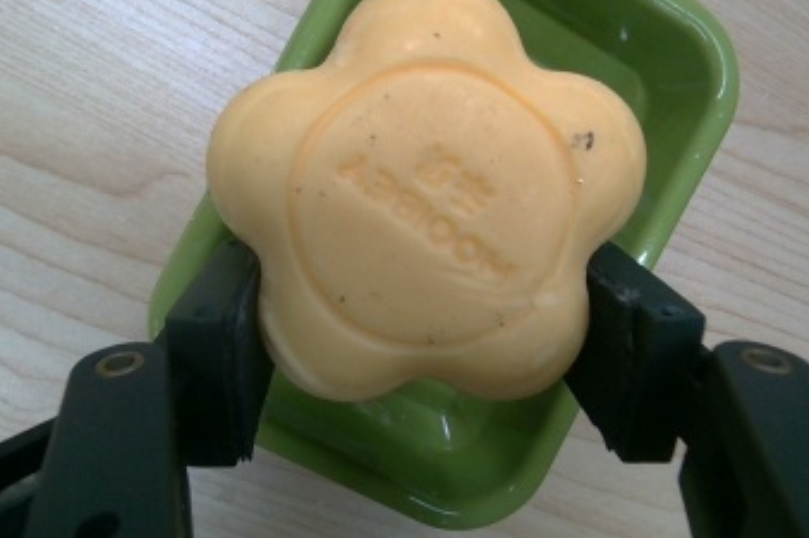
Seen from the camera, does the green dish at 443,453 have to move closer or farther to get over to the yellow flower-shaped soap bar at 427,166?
closer
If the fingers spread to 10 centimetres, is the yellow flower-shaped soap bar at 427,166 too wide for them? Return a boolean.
false
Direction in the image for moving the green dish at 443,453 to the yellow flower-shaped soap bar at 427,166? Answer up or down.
up
